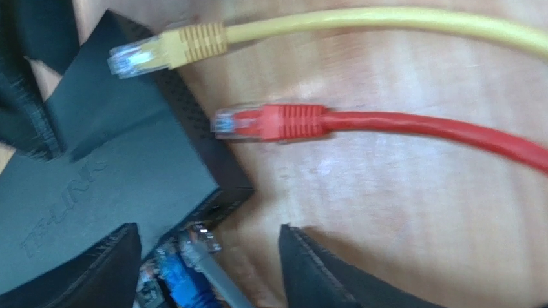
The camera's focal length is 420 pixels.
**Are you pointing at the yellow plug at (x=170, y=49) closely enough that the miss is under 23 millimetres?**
no

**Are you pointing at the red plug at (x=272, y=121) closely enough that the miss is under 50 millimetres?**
yes

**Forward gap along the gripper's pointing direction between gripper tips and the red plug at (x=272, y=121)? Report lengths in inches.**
1.2 inches

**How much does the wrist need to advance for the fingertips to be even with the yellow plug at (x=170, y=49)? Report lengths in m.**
0.054 metres

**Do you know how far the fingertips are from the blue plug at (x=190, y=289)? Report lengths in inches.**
0.9 inches

